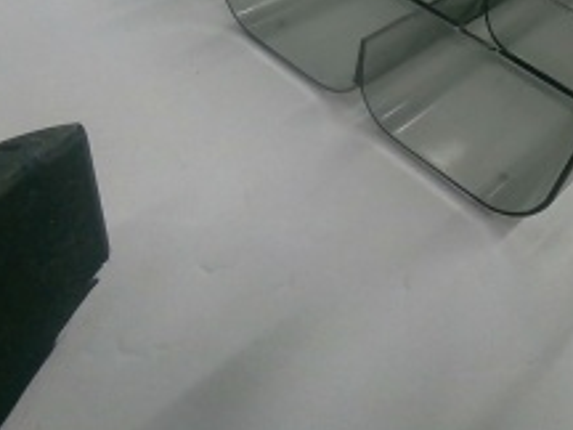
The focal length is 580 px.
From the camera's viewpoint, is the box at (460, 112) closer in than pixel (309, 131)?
Yes.
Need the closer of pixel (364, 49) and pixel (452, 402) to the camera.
pixel (452, 402)
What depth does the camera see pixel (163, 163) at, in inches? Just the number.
6
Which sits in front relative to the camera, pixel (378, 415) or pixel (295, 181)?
pixel (378, 415)
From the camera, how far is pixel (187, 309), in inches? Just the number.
5
